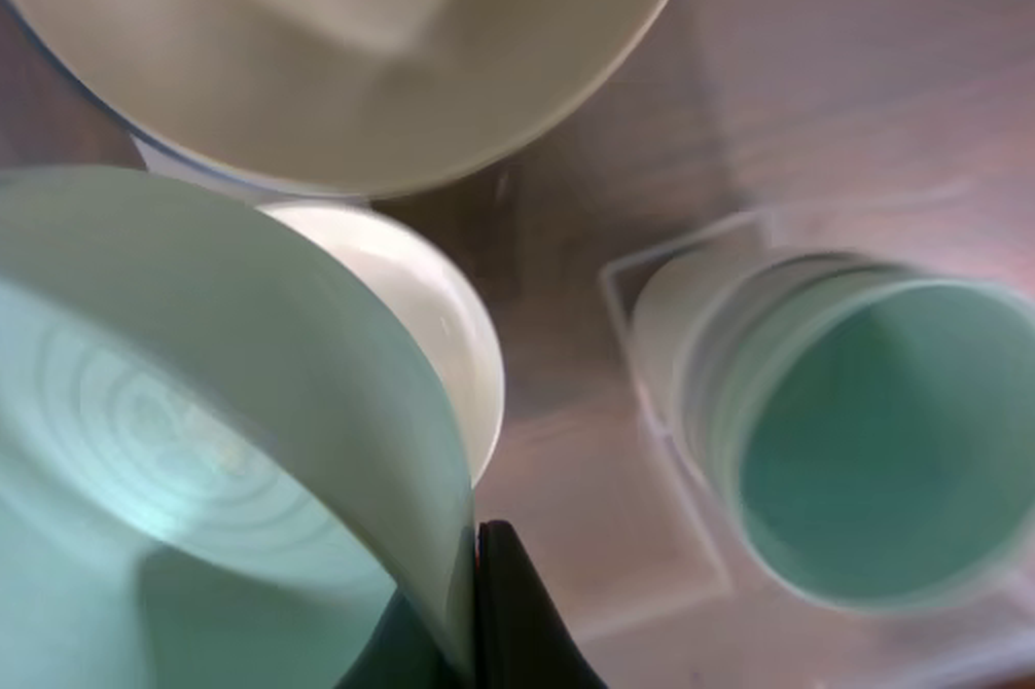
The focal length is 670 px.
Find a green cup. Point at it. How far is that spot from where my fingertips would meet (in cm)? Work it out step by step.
Where the fingertips would meet: pixel (471, 556), depth ~ 9.5 cm
Green cup: pixel (889, 428), depth ~ 16.9 cm
Forward = object depth - fingertip depth = 16.9 - 9.5 = 7.4 cm
Right of the fingertips ~ 10.6 cm
Down from the fingertips ~ -0.6 cm
Total distance = sqrt(forward**2 + right**2 + down**2) = sqrt(7.4**2 + 10.6**2 + (-0.6)**2) = 12.9 cm
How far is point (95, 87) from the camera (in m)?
0.189
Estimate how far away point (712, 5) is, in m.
0.245
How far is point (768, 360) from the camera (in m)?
0.141
